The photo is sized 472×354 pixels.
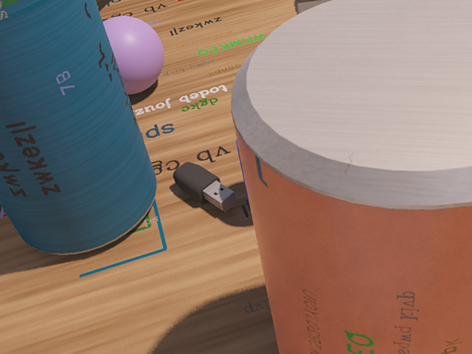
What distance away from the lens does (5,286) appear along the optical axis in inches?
9.24

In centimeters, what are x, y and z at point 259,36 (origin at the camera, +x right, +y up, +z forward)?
(1.4, 8.7, 35.2)

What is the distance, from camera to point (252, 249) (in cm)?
22.9

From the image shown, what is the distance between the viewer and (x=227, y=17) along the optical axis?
0.377m

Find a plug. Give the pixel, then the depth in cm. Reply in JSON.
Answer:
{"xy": [203, 186], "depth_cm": 24.5}

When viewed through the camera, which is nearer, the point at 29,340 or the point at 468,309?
the point at 468,309

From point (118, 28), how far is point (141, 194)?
10.5 cm

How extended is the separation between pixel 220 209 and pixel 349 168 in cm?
15.0

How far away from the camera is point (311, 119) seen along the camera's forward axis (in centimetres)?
10.7

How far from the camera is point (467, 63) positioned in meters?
0.112

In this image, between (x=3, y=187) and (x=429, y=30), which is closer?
(x=429, y=30)

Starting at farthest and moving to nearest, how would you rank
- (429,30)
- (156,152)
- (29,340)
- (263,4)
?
(263,4) → (156,152) → (29,340) → (429,30)

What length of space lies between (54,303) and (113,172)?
0.188 ft

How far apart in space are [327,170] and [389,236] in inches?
0.62

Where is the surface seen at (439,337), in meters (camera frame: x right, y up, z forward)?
(0.043, -0.034, 0.119)

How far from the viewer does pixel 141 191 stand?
240mm

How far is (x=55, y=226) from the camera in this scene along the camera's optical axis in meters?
0.224

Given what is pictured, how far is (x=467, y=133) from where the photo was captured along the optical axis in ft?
0.319
